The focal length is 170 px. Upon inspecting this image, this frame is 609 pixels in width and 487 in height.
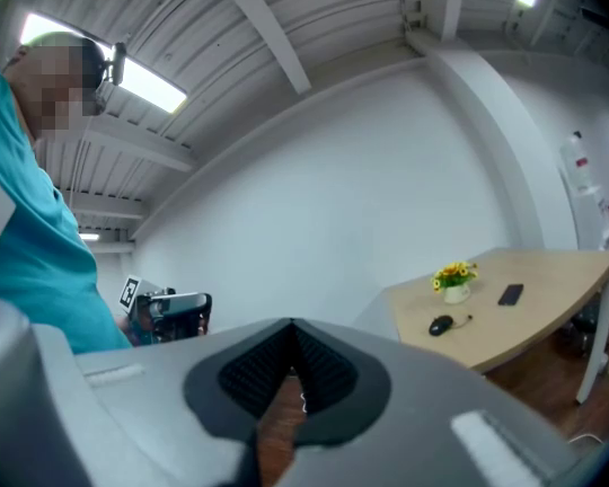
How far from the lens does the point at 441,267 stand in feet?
3.623

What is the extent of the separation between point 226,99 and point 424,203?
2.182 meters

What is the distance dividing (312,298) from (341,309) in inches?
10.21

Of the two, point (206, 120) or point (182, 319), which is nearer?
point (182, 319)

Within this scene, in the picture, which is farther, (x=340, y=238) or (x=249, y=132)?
(x=249, y=132)

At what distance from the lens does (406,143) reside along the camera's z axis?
3.841 feet

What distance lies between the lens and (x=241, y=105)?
156.2cm

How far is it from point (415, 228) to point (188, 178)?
8.628 feet

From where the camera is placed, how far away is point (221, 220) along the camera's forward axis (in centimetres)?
181.5

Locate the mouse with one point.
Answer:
[442,325]

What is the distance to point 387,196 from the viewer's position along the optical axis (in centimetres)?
124.2

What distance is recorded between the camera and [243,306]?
67.68 inches

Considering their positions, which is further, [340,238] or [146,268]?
[146,268]

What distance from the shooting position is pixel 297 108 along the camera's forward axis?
144.2 centimetres

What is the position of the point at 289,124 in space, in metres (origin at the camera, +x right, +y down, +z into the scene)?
(-0.140, -1.216, 1.522)

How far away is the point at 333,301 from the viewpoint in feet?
4.581

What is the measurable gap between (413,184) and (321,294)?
3.805 ft

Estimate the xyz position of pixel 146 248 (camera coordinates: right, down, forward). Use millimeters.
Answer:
(-3160, 114, 2611)
